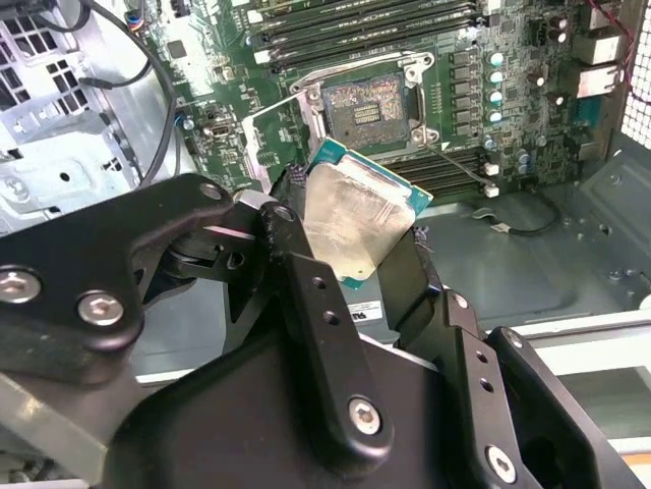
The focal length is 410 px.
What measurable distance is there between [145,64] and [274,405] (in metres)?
0.293

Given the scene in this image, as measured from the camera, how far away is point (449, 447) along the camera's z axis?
0.234ft

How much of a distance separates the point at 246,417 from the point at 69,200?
0.251 metres

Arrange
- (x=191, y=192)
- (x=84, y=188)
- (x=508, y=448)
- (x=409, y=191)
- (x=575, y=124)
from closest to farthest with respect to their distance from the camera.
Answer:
(x=508, y=448) → (x=191, y=192) → (x=409, y=191) → (x=84, y=188) → (x=575, y=124)

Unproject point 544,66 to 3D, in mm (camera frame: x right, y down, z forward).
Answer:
(153, -121, 276)

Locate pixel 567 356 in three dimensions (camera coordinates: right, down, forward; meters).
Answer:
(0.139, 0.065, 0.229)

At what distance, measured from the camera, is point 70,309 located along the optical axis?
0.059 metres

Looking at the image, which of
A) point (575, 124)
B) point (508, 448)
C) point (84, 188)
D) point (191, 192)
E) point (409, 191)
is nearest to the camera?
point (508, 448)

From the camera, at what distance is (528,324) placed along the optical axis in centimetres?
22.7

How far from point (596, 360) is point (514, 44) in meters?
0.208

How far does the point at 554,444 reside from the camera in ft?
0.285

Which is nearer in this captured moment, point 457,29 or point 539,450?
point 539,450

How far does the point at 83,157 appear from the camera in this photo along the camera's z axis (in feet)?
0.780

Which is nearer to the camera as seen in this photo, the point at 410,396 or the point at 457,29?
the point at 410,396

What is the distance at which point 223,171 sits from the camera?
1.086ft

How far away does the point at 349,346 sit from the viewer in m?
0.074

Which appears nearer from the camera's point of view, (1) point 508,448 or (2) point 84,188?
(1) point 508,448

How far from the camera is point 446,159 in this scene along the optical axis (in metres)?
0.319

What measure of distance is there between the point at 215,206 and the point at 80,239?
0.034m

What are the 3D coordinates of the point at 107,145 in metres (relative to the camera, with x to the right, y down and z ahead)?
(-0.127, -0.057, 0.235)

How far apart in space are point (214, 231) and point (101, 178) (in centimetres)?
18.5

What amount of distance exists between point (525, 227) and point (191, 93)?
267mm

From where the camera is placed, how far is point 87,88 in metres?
0.302
